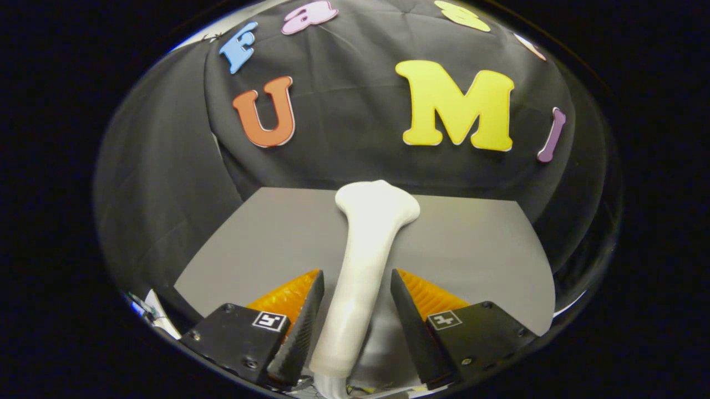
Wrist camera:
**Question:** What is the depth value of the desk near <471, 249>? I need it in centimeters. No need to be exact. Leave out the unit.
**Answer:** 18

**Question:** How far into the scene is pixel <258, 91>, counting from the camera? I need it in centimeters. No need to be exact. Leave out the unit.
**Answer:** 42

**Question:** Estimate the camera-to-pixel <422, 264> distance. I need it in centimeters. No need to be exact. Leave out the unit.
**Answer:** 18

